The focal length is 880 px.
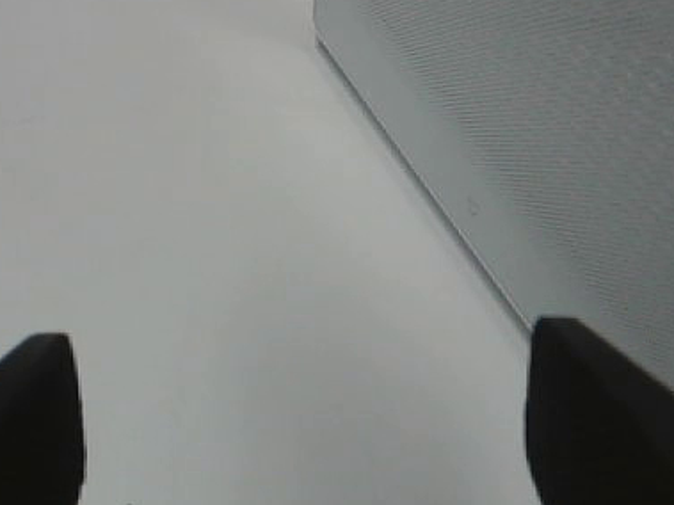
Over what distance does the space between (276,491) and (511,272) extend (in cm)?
14.7

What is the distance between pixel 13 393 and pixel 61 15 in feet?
1.662

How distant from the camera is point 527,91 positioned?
1.159 ft

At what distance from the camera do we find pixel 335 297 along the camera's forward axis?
1.426 feet

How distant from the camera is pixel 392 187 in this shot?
0.479 m

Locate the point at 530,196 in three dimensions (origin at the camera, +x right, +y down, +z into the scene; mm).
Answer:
(83, -24, 377)

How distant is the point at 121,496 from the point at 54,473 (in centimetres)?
27.7

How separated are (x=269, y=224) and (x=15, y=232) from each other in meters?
0.131

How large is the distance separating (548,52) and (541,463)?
241 mm

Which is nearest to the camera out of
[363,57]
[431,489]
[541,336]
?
[541,336]

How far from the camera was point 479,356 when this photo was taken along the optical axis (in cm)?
41.9

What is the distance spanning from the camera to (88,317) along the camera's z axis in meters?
0.421

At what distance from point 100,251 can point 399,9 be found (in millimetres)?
194

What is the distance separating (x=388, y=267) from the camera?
0.447 metres

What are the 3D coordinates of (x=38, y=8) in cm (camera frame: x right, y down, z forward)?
(-19.5, -15.9, 55.8)

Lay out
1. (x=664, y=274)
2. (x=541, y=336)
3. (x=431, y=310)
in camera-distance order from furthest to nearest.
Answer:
(x=431, y=310), (x=664, y=274), (x=541, y=336)

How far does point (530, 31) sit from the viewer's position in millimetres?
336

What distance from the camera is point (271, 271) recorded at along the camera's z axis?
442mm

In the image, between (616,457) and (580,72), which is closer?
(616,457)

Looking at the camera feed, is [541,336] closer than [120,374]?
Yes

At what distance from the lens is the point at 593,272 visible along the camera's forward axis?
0.355 m

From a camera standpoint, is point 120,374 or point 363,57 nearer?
point 120,374

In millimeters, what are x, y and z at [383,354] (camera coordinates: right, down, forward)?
(22, 47, 417)
